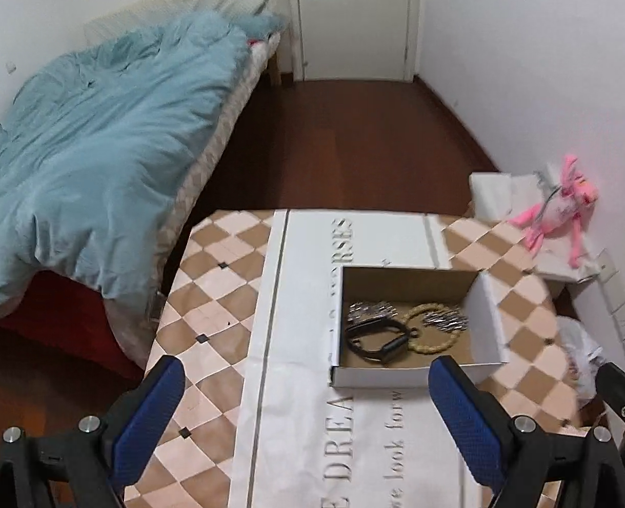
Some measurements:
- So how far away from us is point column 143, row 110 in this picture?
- 58.4 centimeters
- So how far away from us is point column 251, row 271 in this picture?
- 43.6 centimeters
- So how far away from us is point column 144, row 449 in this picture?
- 7.1 centimeters
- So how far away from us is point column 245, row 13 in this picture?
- 158.2 centimeters
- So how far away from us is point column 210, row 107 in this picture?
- 67.3 centimeters
